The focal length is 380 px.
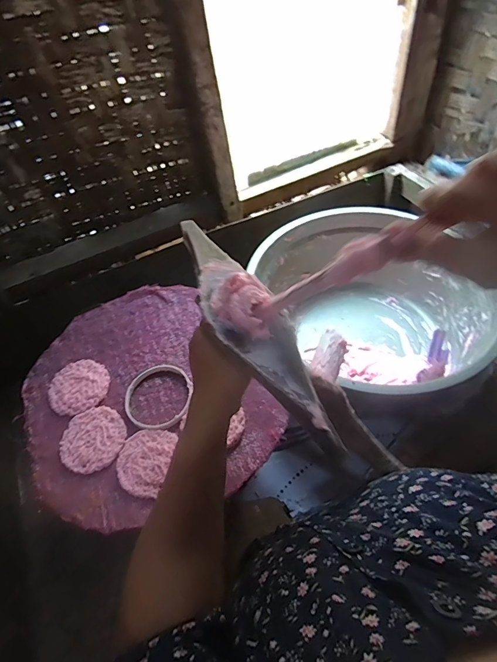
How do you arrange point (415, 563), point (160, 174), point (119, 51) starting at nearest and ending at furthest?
point (415, 563) < point (119, 51) < point (160, 174)

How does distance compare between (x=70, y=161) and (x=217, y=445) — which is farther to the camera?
(x=70, y=161)

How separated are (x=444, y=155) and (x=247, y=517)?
3.080ft

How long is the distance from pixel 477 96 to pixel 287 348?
0.85 meters

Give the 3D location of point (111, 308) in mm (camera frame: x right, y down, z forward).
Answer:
(-215, -36, 600)

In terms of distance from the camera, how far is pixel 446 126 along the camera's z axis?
90.2 centimetres

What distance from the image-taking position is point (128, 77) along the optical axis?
0.68 metres

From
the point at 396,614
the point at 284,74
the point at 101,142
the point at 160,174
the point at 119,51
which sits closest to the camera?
the point at 396,614

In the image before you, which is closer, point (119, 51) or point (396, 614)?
point (396, 614)

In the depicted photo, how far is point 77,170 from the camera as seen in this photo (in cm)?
75.7

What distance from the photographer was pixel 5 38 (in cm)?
57.9

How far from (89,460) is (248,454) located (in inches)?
7.46

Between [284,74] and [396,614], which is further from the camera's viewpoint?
[284,74]

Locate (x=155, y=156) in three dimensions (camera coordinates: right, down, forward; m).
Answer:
(-0.194, -0.363, 0.793)

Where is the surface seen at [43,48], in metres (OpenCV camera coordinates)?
(-0.326, -0.449, 0.604)

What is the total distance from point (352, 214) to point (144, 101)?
17.64 inches

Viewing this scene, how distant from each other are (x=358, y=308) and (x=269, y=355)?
596 mm

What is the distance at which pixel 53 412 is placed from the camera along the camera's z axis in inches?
19.66

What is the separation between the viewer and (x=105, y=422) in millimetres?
482

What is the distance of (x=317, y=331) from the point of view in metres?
0.80

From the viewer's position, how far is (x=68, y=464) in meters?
0.45

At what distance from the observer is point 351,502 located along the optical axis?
37.7 centimetres

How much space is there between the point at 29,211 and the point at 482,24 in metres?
0.95
